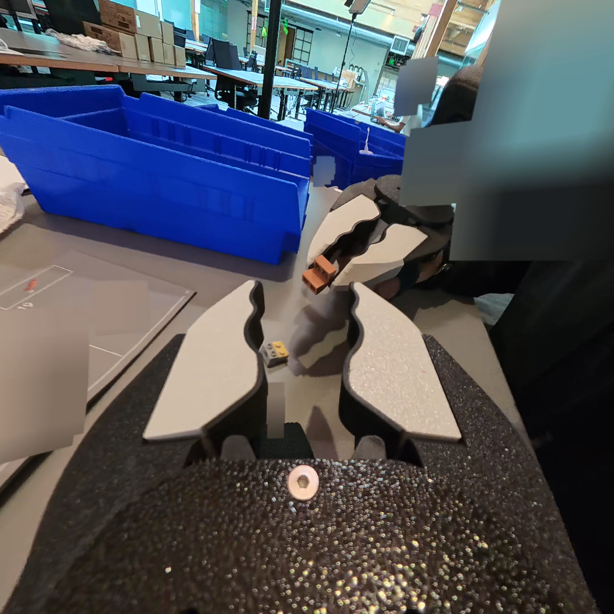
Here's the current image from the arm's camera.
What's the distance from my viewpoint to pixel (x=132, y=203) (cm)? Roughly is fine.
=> It's 27 cm away.
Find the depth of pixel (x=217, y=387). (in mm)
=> Roughly 71 mm from the viewpoint.
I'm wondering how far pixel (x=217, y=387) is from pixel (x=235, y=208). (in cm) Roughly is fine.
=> Around 23 cm.
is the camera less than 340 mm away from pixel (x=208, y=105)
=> no
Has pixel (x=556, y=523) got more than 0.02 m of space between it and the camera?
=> yes
